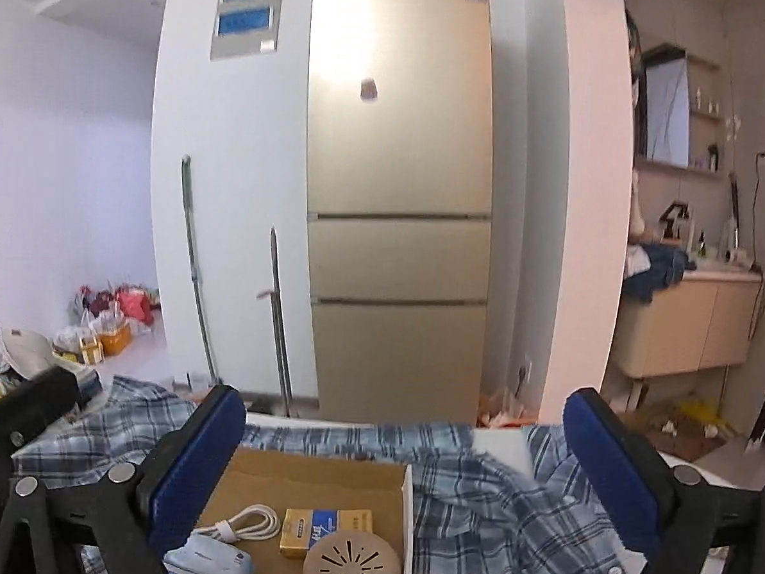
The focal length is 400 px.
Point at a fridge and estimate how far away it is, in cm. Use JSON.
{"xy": [401, 32], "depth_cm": 95.9}
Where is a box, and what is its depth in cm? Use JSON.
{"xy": [279, 481], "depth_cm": 39.4}
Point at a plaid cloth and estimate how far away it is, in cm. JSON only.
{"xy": [518, 571], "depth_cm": 26.8}
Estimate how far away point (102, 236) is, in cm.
251.9
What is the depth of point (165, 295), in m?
1.693
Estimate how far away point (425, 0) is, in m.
0.931
